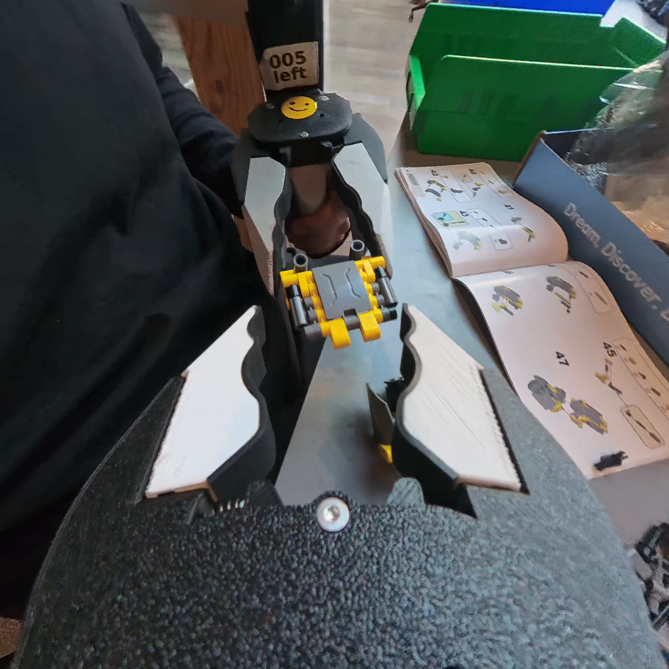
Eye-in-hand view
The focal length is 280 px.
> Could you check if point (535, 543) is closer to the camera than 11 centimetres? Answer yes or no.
Yes
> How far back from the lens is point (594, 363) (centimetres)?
22.9
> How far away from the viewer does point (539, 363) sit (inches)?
8.9
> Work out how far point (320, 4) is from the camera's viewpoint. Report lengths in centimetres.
15.9
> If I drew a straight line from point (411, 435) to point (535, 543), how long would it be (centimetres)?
2.9
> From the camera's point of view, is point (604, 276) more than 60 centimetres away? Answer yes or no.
No
